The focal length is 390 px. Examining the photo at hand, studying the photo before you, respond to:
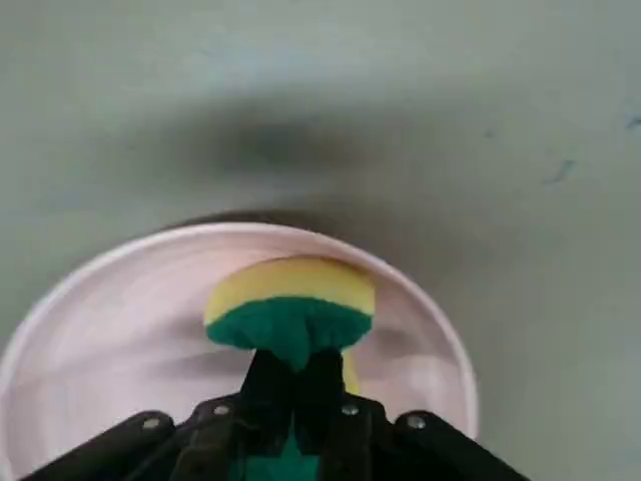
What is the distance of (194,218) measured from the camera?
0.16 meters

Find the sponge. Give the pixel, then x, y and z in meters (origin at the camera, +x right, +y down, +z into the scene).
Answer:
(291, 312), at (-0.012, 0.025, 0.144)

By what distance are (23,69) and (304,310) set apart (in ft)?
0.43

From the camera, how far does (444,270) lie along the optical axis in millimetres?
172

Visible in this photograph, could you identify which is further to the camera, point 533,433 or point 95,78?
point 533,433

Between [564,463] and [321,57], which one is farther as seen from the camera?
[564,463]

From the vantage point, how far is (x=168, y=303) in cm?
16.4

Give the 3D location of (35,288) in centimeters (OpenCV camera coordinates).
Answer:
(-12.0, 1.8, 16.0)

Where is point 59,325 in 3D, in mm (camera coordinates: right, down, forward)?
(-106, 32, 154)

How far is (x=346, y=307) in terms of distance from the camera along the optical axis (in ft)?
0.48

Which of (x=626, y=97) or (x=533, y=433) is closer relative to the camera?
(x=626, y=97)

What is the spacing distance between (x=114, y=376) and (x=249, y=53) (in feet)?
0.49

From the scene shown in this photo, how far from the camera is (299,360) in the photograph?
0.14 meters

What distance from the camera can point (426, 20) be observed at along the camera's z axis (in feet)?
0.46

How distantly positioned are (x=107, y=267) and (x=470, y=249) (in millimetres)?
146

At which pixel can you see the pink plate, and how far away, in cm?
(111,332), 16.5 cm

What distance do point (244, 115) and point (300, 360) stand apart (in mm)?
92

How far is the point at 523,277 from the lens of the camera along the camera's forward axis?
176 millimetres

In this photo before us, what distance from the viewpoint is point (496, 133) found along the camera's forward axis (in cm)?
15.5
